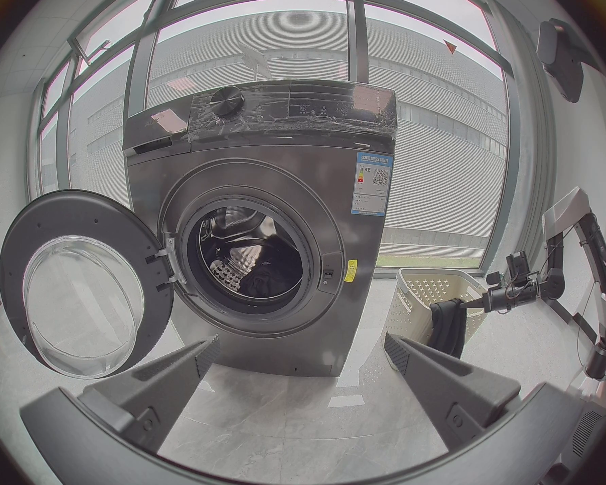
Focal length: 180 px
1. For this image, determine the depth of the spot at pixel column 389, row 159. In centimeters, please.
roughly 27.9 cm
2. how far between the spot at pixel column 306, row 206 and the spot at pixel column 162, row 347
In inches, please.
roughly 34.0 in
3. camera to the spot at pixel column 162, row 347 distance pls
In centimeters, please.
roughly 56.8 cm
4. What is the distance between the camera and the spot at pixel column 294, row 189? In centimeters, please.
roughly 31.0 cm
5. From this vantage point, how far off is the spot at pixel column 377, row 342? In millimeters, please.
roughly 702 mm
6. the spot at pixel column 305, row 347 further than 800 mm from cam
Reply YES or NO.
NO
